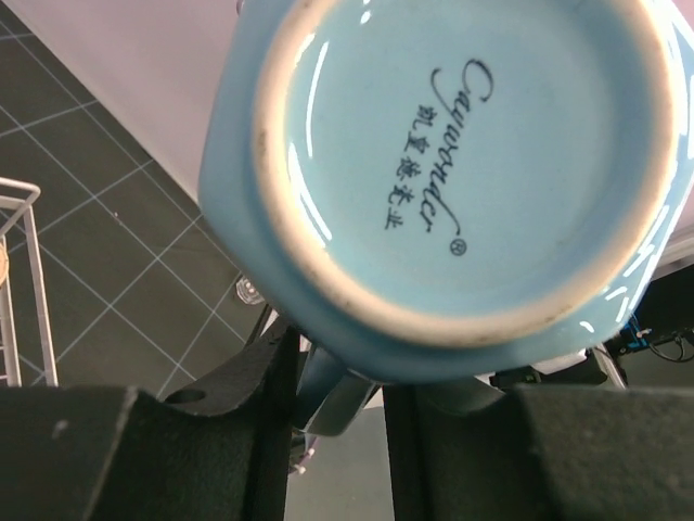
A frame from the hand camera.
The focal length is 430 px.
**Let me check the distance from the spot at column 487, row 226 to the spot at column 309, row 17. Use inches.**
1.7 in.

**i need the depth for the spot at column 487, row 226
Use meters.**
0.071 m.

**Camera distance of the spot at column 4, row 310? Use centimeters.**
36.4 cm.

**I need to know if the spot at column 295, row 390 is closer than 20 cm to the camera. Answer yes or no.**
Yes.

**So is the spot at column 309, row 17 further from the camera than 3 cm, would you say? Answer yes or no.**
Yes.

